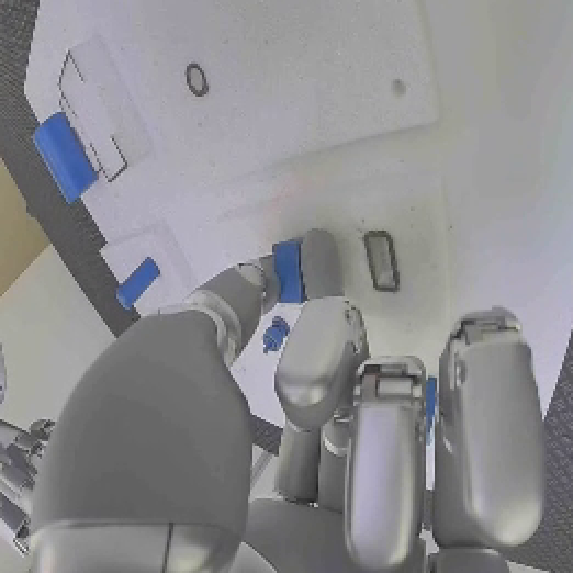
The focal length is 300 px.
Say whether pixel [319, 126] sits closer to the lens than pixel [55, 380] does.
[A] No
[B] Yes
B
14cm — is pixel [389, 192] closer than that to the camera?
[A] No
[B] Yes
B
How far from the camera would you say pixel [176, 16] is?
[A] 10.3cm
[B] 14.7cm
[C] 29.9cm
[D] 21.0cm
A
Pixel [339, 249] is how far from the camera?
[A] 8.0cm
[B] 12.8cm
B
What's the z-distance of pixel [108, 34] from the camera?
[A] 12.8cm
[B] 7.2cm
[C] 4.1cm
A
